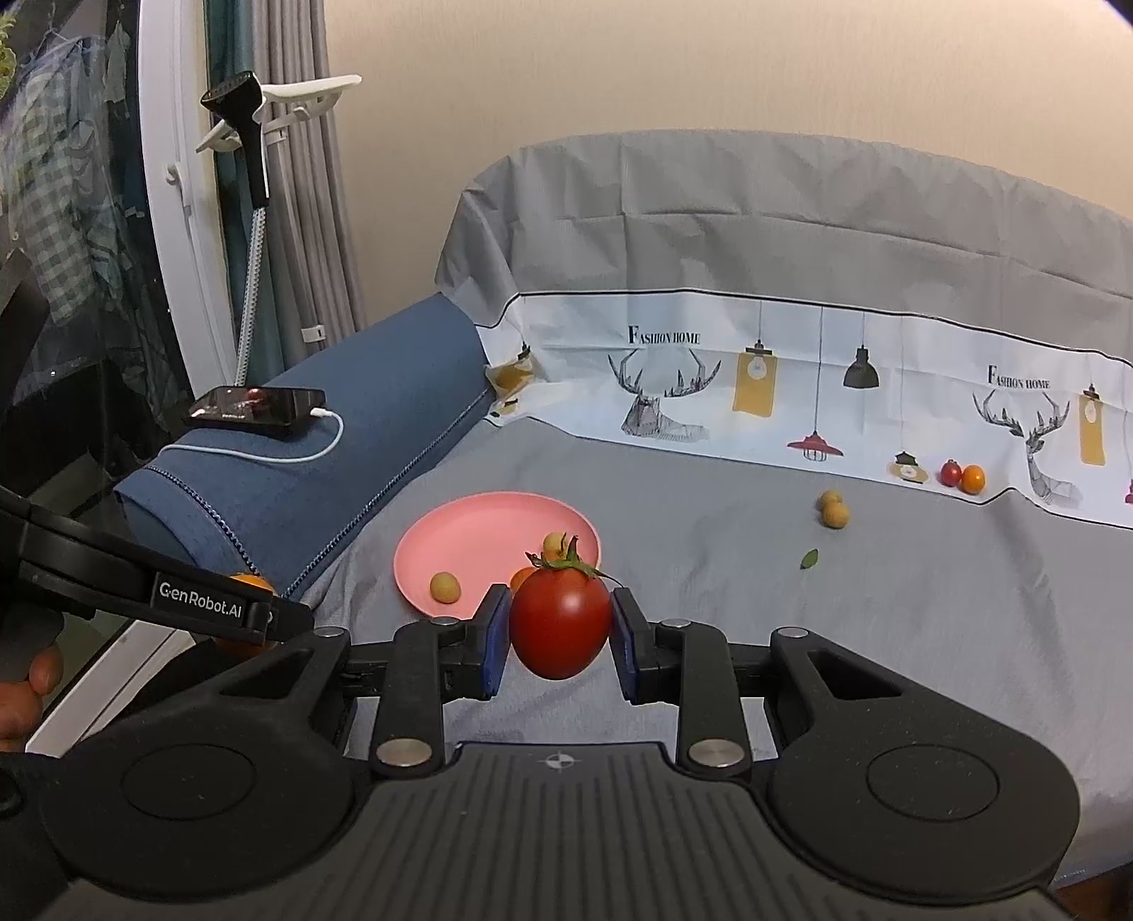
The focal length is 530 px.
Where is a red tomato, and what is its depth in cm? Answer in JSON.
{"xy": [560, 618], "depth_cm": 12.5}
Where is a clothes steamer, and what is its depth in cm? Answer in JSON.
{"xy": [247, 142], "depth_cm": 67.9}
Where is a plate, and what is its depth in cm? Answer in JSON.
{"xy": [468, 540], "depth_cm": 54.8}
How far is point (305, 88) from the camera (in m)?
0.634
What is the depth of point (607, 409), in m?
0.798
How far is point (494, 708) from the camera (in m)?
0.380
